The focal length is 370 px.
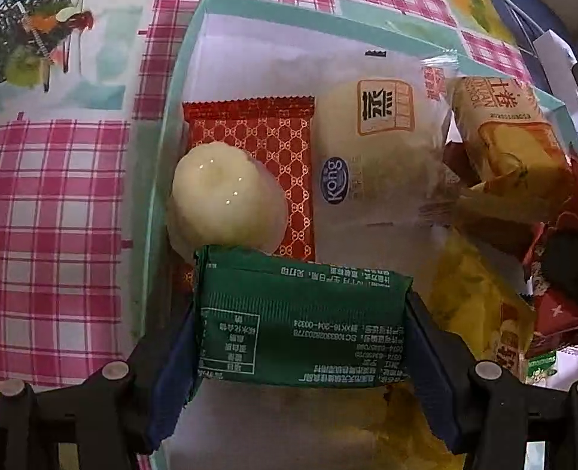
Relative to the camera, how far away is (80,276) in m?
0.136

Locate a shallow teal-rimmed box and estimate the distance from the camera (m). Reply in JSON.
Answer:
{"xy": [180, 57], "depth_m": 0.142}

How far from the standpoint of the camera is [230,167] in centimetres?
11.0

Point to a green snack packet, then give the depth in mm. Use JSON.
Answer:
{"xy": [300, 321], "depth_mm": 107}

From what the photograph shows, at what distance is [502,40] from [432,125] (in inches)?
9.97

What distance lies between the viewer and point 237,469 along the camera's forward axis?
0.129 meters

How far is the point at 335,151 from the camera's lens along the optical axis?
14.8cm

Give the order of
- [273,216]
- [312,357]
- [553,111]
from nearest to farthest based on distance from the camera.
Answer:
[312,357]
[273,216]
[553,111]

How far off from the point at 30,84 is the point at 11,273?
10.0cm

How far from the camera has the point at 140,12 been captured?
0.585 feet

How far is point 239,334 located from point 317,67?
15.6 centimetres

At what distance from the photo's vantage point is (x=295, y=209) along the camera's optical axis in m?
0.145

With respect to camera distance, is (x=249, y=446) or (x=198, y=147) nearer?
(x=198, y=147)

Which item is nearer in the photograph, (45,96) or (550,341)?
(550,341)

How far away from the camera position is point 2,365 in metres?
0.114

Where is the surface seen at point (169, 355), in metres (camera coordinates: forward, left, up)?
(0.083, 0.029, -0.029)

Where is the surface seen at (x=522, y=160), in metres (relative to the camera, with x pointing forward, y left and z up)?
(0.126, -0.095, 0.029)

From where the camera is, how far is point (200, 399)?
0.438 feet

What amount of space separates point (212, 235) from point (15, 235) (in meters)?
0.098

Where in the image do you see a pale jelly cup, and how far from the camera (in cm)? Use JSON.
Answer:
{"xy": [228, 201], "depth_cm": 11.1}

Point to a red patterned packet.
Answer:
(264,159)
